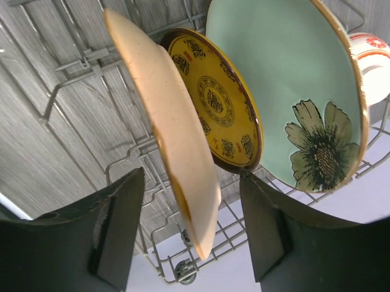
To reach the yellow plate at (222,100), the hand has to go right.
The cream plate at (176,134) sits 4.4 cm from the gripper's fingertips.
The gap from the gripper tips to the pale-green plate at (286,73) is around 11.8 cm.
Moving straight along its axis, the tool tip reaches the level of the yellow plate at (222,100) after 9.2 cm.
